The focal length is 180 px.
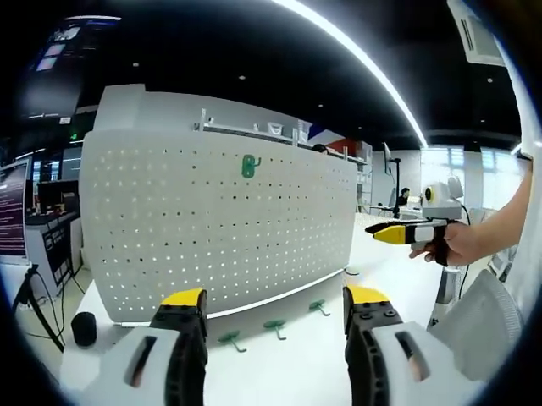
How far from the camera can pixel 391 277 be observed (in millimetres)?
478

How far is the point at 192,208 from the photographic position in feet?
0.923

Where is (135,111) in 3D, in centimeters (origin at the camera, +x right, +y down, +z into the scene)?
(-199.7, -138.5, 173.9)

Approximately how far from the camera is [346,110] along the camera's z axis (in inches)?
121.83

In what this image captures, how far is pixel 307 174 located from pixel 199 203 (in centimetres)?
25.6

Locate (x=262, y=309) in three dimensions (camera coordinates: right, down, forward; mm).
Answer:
(-27, 240, 366)

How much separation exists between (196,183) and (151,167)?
0.085m

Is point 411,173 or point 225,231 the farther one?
point 411,173

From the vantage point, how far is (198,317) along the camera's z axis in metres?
0.072

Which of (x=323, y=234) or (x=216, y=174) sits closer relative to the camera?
(x=216, y=174)

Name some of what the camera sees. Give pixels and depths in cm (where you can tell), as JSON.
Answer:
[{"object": "white pegboard mounting plate", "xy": [216, 224], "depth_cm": 30.9}, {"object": "small black cylinder", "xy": [83, 328]}, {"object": "white table", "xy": [288, 364]}]

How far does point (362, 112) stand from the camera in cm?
311.1

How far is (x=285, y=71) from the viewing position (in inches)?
82.57

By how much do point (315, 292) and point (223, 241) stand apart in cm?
29.8

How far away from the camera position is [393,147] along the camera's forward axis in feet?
15.290

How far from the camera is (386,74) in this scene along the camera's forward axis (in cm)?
158.5

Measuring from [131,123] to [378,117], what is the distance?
183.35 inches

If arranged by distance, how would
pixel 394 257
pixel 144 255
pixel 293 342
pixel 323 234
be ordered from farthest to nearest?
pixel 394 257 > pixel 323 234 > pixel 293 342 > pixel 144 255
